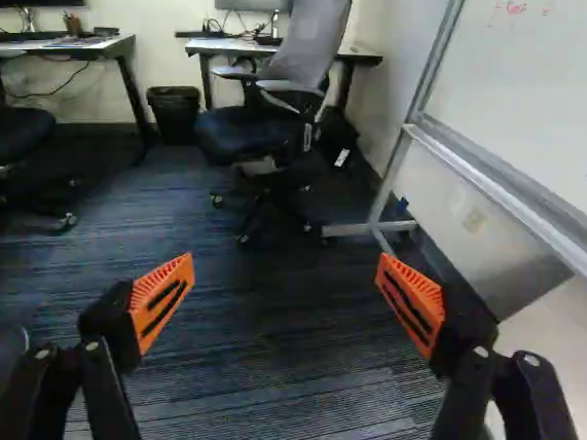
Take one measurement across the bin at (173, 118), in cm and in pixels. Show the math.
Physical span ~ 46.2 cm
Edges: (173, 86), (173, 144)
Apparent span = 144 - 86 = 58 px
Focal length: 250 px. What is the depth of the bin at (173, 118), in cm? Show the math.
Distance from the camera = focal length * physical span / apparent span = 250 * 46.2 / 58 = 199.1 cm
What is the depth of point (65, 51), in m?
1.28
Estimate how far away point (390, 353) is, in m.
0.95
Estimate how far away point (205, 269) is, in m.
1.19
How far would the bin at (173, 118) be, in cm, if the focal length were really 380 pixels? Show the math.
Distance from the camera = focal length * physical span / apparent span = 380 * 46.2 / 58 = 302.7 cm
